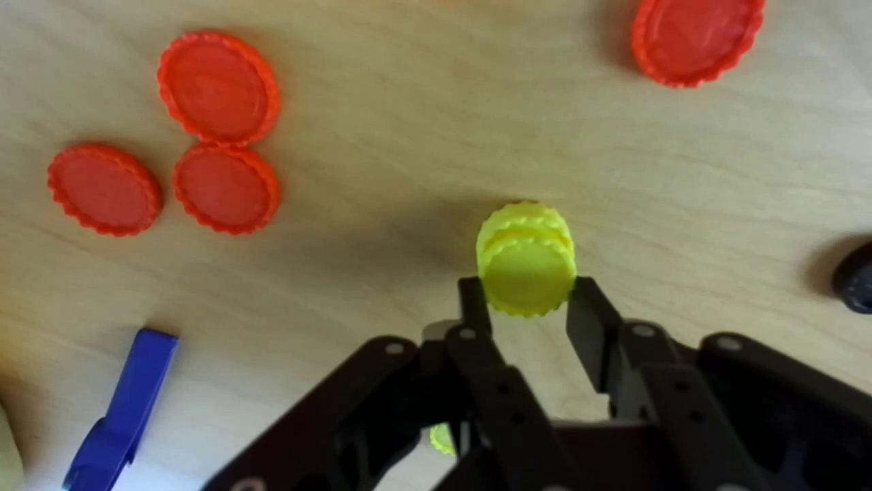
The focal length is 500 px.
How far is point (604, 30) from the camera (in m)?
0.135
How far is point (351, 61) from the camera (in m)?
0.140
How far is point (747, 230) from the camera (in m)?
0.173
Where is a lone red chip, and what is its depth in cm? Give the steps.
Pixel: (697, 37)
Edge pixels: (631, 43), (753, 43)
Size in the image = 753 - 631 = 122 px
Real size ≈ 3.1 cm
Distance = focal length · real size / size in the image = 500 · 3.1 / 122 = 12.7 cm
